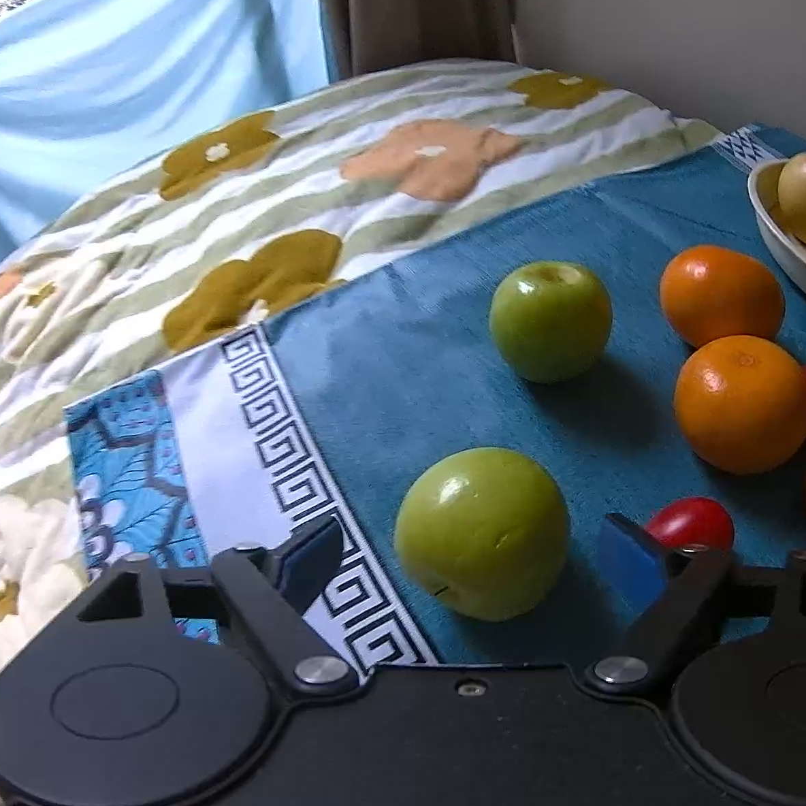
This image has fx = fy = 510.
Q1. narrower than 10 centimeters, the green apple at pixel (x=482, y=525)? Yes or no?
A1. Yes.

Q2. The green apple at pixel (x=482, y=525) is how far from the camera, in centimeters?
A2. The depth is 12.7 centimeters.

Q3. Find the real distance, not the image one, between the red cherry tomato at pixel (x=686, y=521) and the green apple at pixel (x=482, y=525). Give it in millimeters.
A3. About 76 millimeters apart.

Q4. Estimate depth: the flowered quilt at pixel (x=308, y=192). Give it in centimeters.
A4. That's 69.1 centimeters.

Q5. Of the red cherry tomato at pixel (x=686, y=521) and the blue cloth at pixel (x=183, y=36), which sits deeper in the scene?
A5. The blue cloth, it's more distant.

